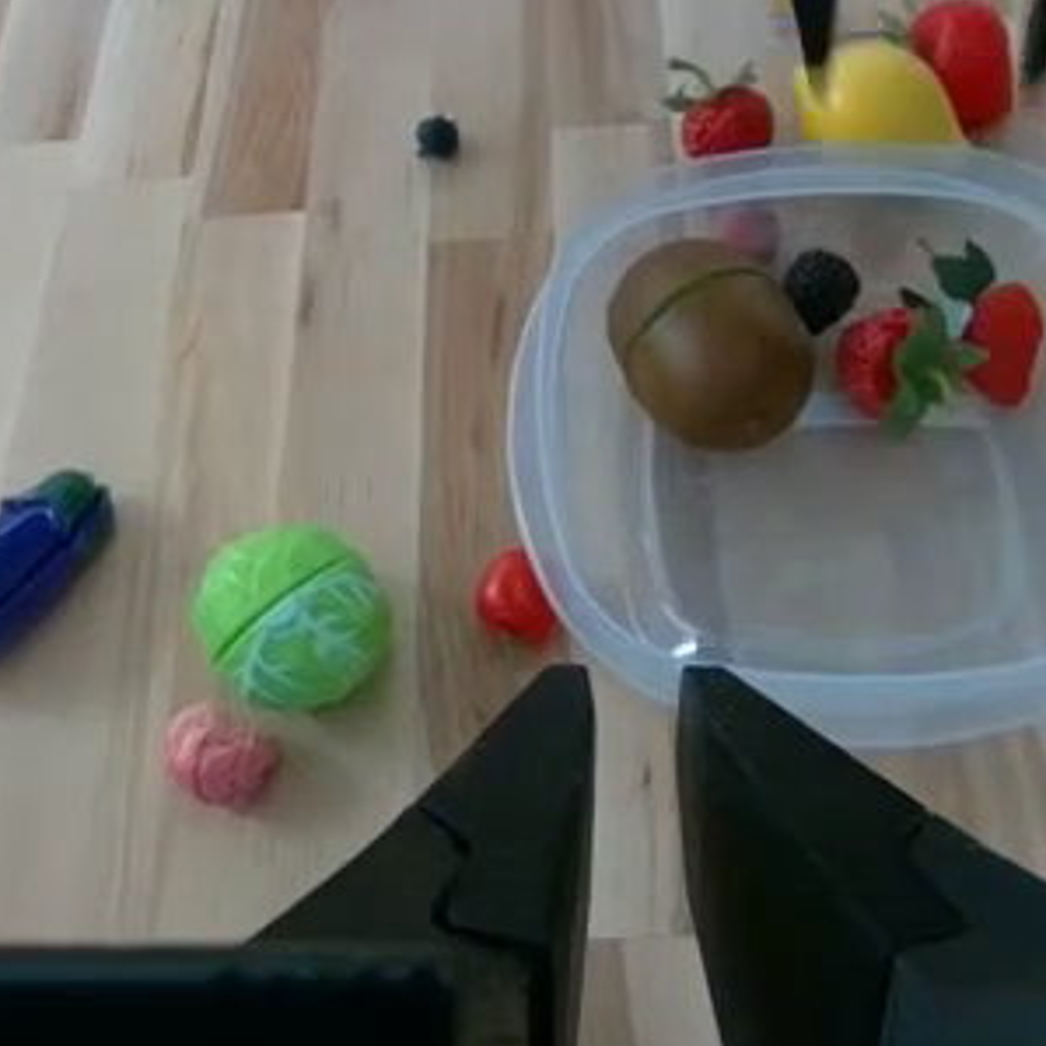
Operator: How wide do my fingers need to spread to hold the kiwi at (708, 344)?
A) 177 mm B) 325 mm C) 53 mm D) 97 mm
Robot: C
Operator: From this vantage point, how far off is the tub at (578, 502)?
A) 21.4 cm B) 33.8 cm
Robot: B
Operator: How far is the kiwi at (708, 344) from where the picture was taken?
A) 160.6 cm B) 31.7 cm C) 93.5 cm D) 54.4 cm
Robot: B
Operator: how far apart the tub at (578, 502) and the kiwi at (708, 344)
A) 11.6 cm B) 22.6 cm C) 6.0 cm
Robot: C
